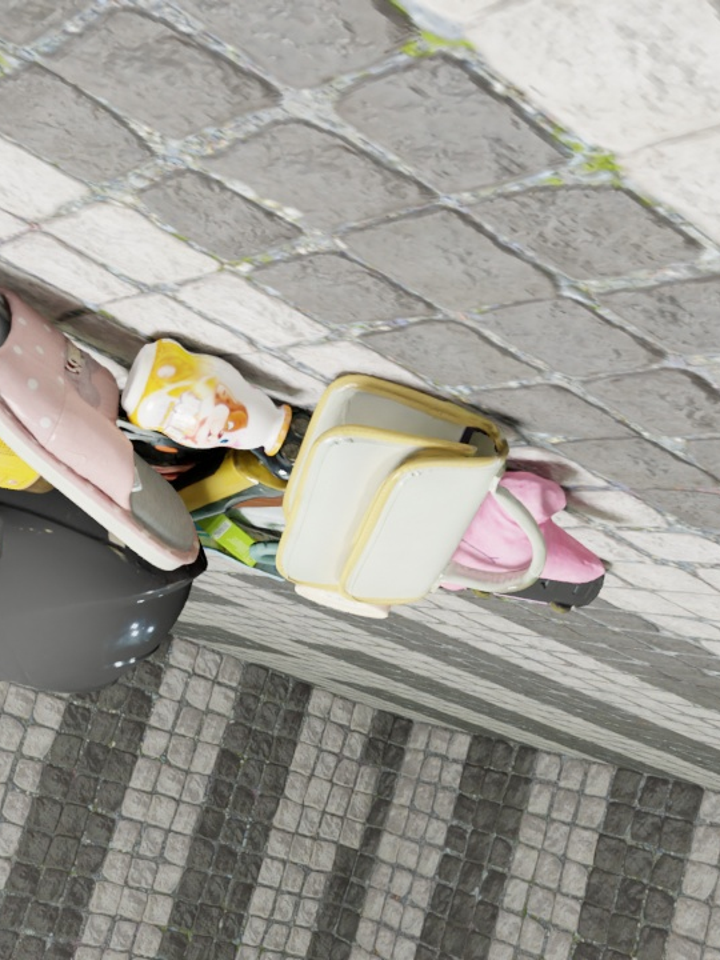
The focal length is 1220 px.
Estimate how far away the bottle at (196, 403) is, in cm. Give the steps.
Edges: (128, 373), (286, 434)
True size: about 11.2 cm
Apparent size = sqrt((286 - 128)^2 + (434 - 373)^2) = 169 px
Distance from the camera = focal length * true size / apparent size = 1220 * 11.2 / 169 = 80.9 cm
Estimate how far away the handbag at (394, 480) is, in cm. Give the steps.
Edges: (277, 548), (544, 548)
True size: about 17.3 cm
Apparent size = 544 - 277 = 267 px
Distance from the camera = focal length * true size / apparent size = 1220 * 17.3 / 267 = 79.0 cm
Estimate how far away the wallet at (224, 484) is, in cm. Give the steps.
Edges: (181, 498), (282, 482)
True size: about 8.5 cm
Apparent size = sqrt((282 - 181)^2 + (498 - 482)^2) = 102 px
Distance from the camera = focal length * true size / apparent size = 1220 * 8.5 / 102 = 101.7 cm
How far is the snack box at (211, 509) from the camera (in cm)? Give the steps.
Edges: (231, 454), (231, 557)
True size: about 10.4 cm
Apparent size = 557 - 454 = 103 px
Distance from the camera = focal length * true size / apparent size = 1220 * 10.4 / 103 = 123.2 cm
